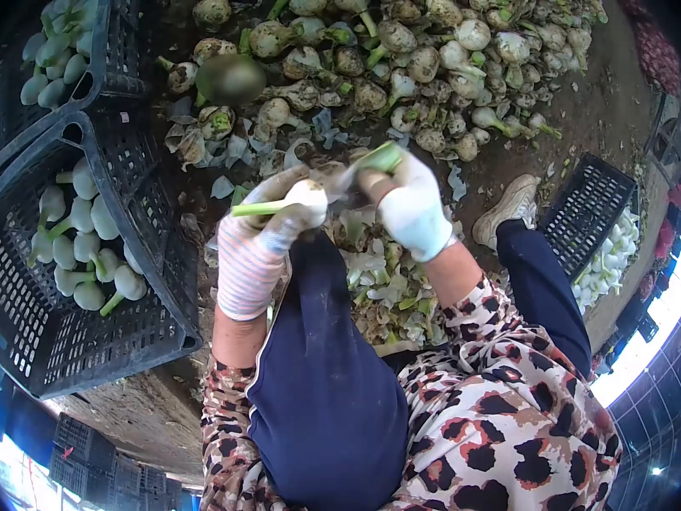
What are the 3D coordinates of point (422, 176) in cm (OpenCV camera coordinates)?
(8.5, -8.2, 25.5)

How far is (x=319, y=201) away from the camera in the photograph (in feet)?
0.75

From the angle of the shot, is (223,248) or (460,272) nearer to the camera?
(223,248)

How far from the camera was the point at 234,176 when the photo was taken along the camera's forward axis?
401 millimetres

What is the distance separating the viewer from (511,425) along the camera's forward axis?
0.13 meters

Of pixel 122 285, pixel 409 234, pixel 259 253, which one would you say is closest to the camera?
pixel 259 253

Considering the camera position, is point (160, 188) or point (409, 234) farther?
point (160, 188)

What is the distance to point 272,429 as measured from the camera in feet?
0.54

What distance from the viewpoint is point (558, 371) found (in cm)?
14.9

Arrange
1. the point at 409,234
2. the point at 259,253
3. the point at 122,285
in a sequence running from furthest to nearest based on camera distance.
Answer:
the point at 122,285 → the point at 409,234 → the point at 259,253

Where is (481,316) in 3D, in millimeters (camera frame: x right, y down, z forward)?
(178, 76, 290)

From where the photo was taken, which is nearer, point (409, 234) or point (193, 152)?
point (409, 234)

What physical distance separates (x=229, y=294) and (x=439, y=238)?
224mm

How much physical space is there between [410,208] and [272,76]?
30.9cm

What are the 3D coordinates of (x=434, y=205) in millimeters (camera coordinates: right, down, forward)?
(99, -53, 259)

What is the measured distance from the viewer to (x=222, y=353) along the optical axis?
0.26 m

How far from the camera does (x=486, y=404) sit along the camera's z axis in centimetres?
16.4

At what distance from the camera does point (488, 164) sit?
0.53m

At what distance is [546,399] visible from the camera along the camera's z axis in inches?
5.53

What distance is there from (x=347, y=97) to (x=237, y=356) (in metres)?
0.38

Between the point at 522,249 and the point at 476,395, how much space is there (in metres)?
0.43

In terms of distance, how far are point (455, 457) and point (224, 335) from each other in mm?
249

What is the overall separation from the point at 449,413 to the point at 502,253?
0.48 meters
